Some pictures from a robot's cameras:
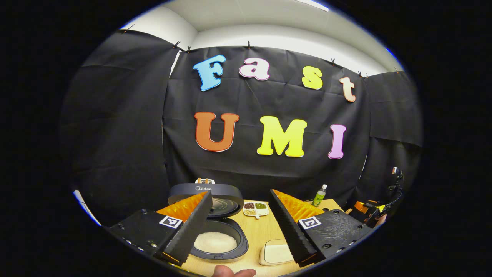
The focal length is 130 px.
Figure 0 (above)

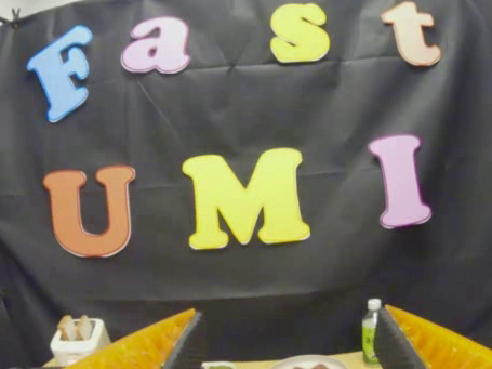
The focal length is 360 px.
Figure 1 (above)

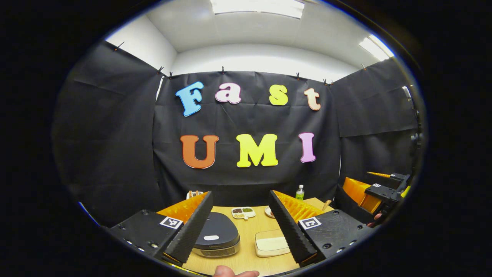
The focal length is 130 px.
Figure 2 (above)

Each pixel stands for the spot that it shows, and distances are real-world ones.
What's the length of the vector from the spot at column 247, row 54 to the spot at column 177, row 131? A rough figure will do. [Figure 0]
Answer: ~0.86 m
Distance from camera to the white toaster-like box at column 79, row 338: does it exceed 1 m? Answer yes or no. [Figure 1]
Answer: no
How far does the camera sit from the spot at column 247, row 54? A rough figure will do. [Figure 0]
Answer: 0.73 m, roughly.
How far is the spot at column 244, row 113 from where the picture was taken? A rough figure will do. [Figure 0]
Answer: 0.80 m, roughly.
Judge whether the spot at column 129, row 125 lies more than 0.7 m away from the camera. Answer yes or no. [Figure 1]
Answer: yes
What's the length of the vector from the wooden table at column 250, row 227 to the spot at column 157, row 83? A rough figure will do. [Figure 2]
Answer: It comes to 1.41 m.
